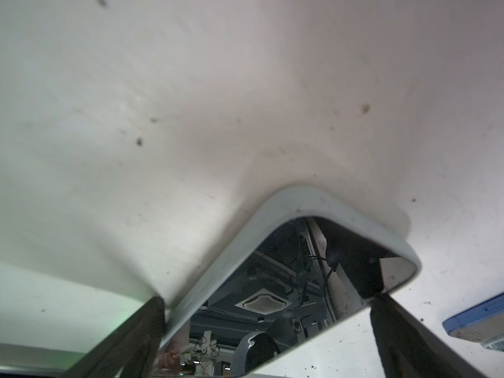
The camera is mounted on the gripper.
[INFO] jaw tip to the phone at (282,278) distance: 2.5 centimeters
